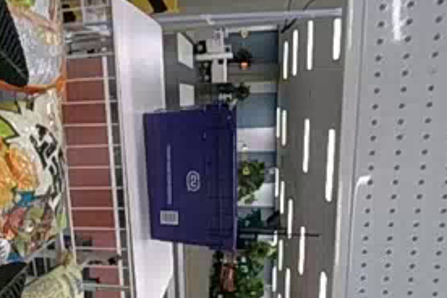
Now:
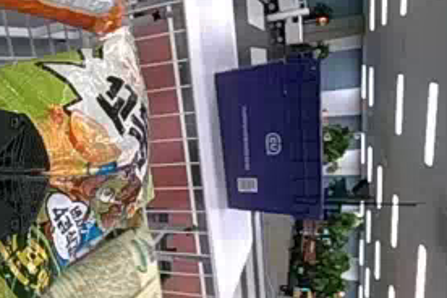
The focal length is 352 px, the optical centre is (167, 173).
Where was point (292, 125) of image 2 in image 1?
[210, 165]
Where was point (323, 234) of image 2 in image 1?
[240, 261]
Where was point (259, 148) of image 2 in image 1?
[181, 184]
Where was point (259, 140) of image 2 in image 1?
[181, 177]
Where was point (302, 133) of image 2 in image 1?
[218, 173]
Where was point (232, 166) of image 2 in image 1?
[155, 199]
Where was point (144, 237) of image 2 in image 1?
[73, 271]
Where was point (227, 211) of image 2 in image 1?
[150, 242]
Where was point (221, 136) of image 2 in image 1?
[146, 171]
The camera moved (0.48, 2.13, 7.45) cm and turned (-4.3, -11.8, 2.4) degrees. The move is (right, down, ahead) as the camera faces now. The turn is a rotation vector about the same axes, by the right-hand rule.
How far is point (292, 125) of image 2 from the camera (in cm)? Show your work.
Same point in image 1: (210, 165)
Lens distortion: small
Without the rotation = (210, 165) rotated by (4.3, 11.8, -2.4) degrees = (286, 134)
Parallax in y = 134 − 125 = 9 px, too small to triangulate
Depth by eye ≈ 110.5 cm
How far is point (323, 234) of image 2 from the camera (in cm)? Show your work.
Same point in image 1: (240, 261)
Lens distortion: small
Without the rotation = (240, 261) rotated by (4.3, 11.8, -2.4) degrees = (322, 233)
Parallax in x = 322 − 323 = -1 px, too small to triangulate
Depth by eye ≈ 838.4 cm
